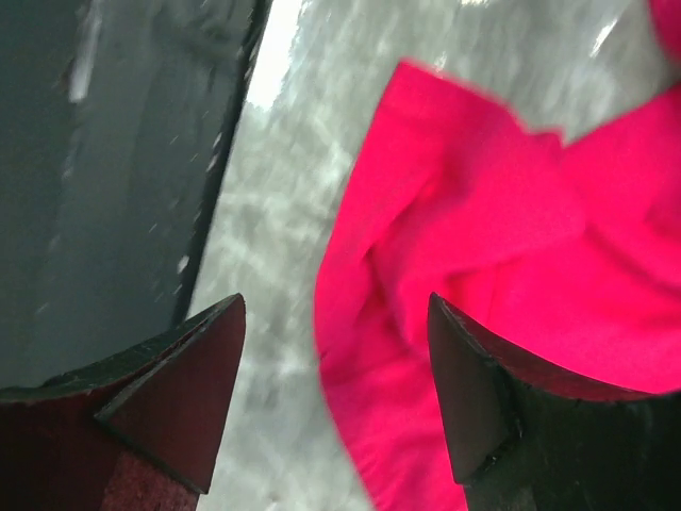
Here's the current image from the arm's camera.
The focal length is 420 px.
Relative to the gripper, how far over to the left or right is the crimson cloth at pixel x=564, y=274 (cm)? 11.8 cm to the right
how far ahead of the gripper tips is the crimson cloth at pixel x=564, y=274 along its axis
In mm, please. about 51 mm
